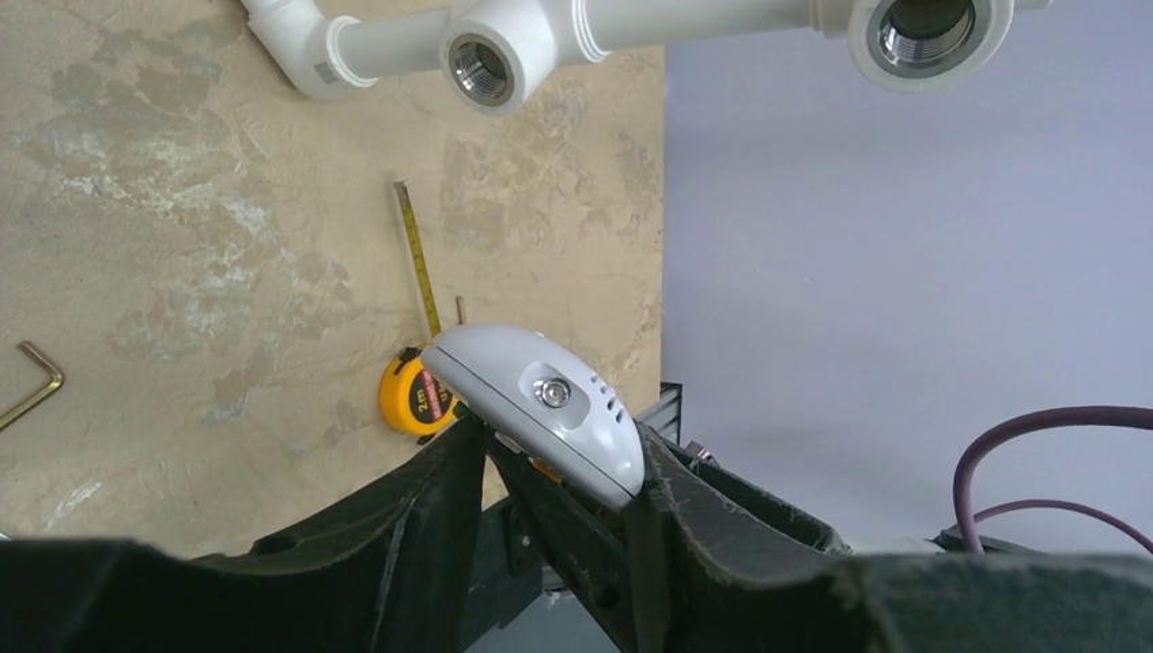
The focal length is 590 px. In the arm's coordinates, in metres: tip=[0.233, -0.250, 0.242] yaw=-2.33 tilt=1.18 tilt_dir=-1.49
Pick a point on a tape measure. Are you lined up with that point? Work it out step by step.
Tape measure: at (418, 402)
Spot straight below the gripper: (139, 358)
Error right in the image ≈ 0.151 m
Error up in the image ≈ -0.044 m
Image right, in the arm's axes = (cos(yaw), sin(yaw)) = (cos(-2.33), sin(-2.33)) = (-0.688, -0.725)
Image up, in the arm's axes = (-sin(yaw), cos(yaw)) = (0.725, -0.688)
Move = error right × image right + error up × image up = 0.151 × (-0.688, -0.725) + (-0.044) × (0.725, -0.688) = (-0.136, -0.079) m
Goal = tip + move = (0.233, -0.250) + (-0.136, -0.079) = (0.097, -0.329) m
Distance to move = √((-0.136)² + (-0.079)²) = 0.157 m
Lined up (within 0.02 m)? 0.157 ≥ 0.02, so no
